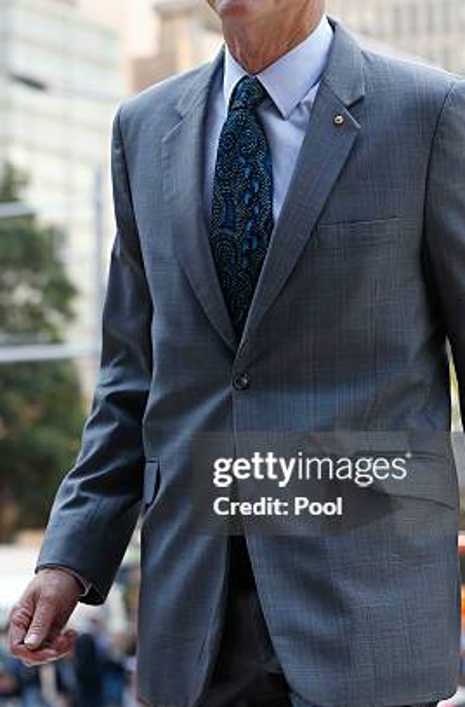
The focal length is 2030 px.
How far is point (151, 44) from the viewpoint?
2101 inches

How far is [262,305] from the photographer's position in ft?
6.89

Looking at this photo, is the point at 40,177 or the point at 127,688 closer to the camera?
the point at 127,688

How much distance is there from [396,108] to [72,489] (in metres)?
0.56

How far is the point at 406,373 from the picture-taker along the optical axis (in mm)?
2093

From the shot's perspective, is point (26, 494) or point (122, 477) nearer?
point (122, 477)

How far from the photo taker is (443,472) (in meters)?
2.12

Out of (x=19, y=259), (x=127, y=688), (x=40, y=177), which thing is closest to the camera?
(x=127, y=688)

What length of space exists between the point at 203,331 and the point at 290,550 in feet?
0.84

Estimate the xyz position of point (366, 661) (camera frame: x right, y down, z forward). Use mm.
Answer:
(134, 307, 2032)

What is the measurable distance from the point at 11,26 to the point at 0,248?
11784mm

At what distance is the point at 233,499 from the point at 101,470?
217 mm

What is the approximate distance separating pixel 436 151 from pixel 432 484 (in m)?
0.35

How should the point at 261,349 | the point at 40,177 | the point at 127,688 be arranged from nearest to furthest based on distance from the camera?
the point at 261,349 → the point at 127,688 → the point at 40,177

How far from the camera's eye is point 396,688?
80.0 inches

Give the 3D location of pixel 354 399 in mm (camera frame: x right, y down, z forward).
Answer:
(125, 47, 2074)

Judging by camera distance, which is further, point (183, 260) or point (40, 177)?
point (40, 177)

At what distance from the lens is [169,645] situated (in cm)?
213

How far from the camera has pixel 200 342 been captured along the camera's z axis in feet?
7.12

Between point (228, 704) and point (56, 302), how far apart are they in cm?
3932

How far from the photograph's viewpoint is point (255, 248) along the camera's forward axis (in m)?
2.16

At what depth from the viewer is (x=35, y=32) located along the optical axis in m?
51.9

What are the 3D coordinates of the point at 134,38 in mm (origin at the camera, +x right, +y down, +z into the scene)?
(-2625, -8427, 54333)
